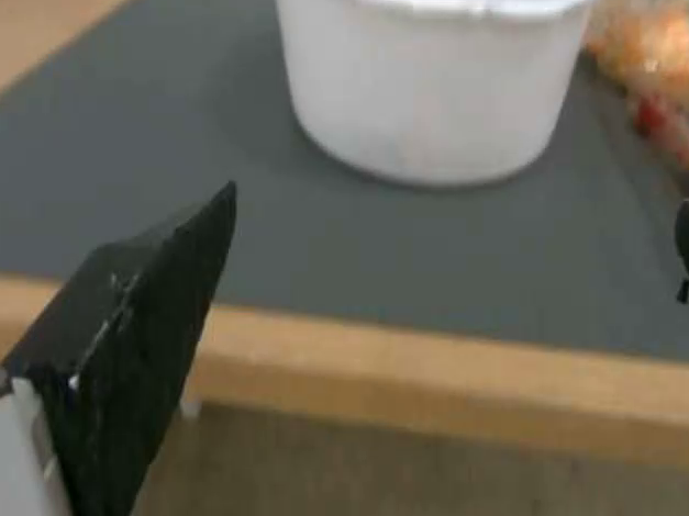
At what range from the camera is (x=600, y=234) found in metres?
0.294

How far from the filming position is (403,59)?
0.265m

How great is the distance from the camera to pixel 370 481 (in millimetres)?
1064

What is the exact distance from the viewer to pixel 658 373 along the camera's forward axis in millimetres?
226

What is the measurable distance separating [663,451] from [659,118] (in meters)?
0.213

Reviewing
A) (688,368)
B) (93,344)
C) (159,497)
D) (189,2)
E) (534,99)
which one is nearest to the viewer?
(93,344)

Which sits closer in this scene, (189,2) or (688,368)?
(688,368)

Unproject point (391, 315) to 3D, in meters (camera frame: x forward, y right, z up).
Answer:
(0.254, 0.023, -0.020)

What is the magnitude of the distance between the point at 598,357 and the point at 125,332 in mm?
210

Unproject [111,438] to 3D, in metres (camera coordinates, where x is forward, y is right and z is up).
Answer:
(0.084, -0.033, -0.020)

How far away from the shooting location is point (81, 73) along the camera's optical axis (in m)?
0.405

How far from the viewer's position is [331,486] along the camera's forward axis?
1.063 meters

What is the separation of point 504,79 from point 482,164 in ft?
0.150

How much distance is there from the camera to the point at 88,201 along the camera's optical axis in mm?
313

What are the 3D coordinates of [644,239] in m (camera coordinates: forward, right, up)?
(0.289, 0.172, 0.007)

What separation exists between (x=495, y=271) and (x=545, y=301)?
2.8cm

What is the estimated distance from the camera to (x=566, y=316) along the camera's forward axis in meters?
0.250

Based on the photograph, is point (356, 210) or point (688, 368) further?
point (356, 210)

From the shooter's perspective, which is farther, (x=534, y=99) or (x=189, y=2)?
(x=189, y=2)

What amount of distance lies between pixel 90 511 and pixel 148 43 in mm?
414

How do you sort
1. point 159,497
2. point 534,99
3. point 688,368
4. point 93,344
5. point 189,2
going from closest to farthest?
point 93,344 → point 688,368 → point 534,99 → point 189,2 → point 159,497

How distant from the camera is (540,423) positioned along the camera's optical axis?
0.739 ft

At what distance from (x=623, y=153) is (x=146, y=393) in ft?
1.167
